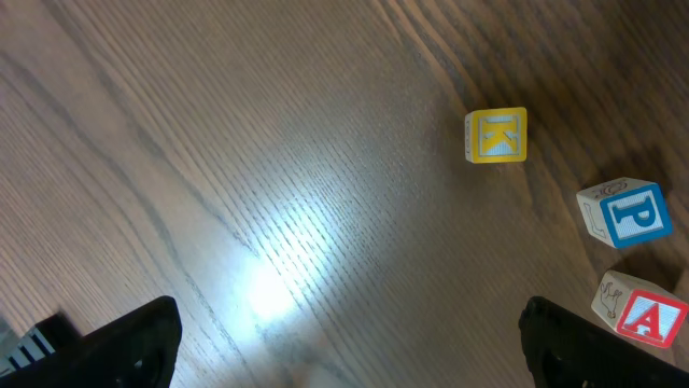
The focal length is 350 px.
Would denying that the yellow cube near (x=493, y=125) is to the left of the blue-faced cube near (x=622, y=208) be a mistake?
yes
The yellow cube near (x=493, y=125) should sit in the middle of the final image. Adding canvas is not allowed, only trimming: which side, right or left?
left
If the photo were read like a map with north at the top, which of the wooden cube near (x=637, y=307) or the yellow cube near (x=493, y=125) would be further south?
the wooden cube
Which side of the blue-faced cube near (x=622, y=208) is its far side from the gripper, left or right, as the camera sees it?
right
